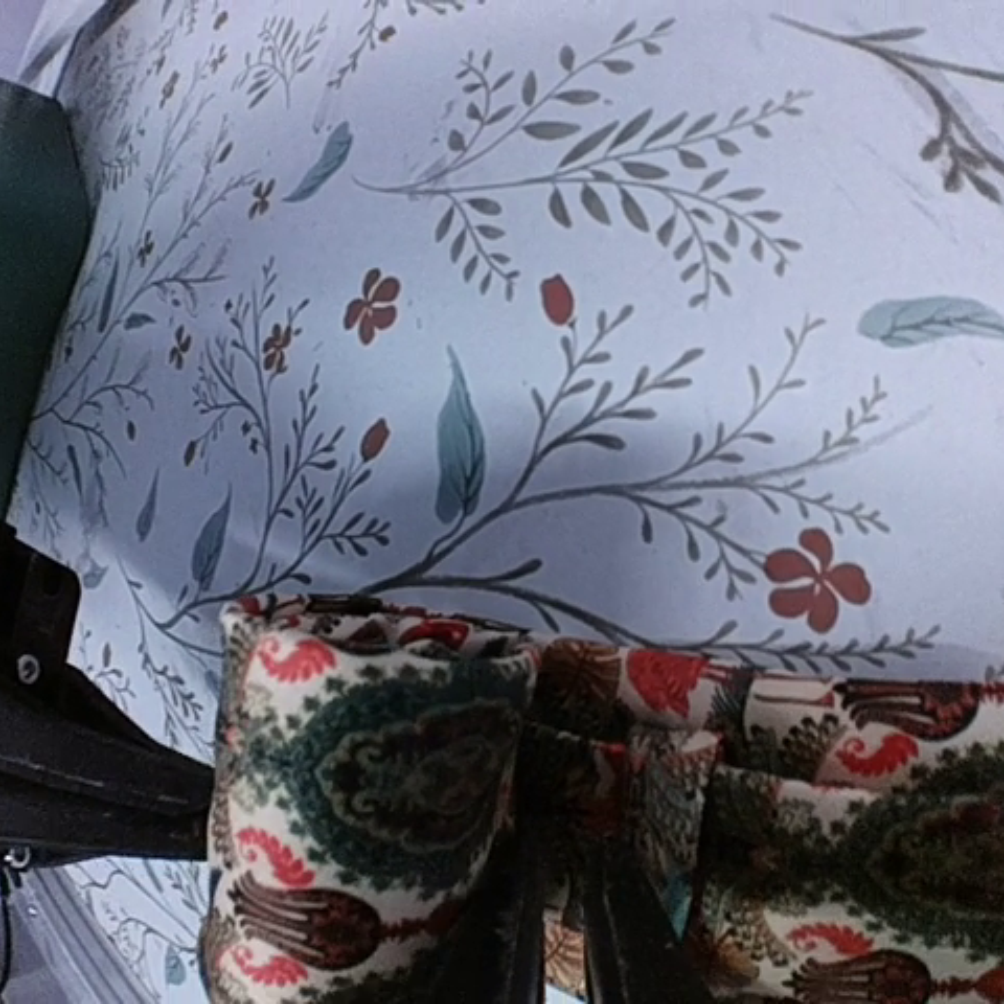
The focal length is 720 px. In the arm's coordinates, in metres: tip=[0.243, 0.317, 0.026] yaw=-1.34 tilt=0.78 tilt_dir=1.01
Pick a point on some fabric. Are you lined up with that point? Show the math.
Fabric: at (864, 841)
Where the gripper would land if lowered straight down: (563, 862)
Gap right in the picture ≈ 0.043 m
Gap up in the picture ≈ 0.011 m
Picture right, in the arm's axes = (cos(yaw), sin(yaw)) = (cos(-1.34), sin(-1.34)) = (0.229, -0.973)
Picture up, in the arm's axes = (-sin(yaw), cos(yaw)) = (0.973, 0.229)
Move = gap right × picture right + gap up × picture up = 0.043 × (0.229, -0.973) + 0.011 × (0.973, 0.229) = (0.021, -0.039) m
New position = tip + move = (0.243, 0.317) + (0.021, -0.039) = (0.264, 0.278) m
Length of the move = √(0.021² + (-0.039)²) = 0.044 m
Lined up (within 0.02 m)? 0.044 ≥ 0.02, so no
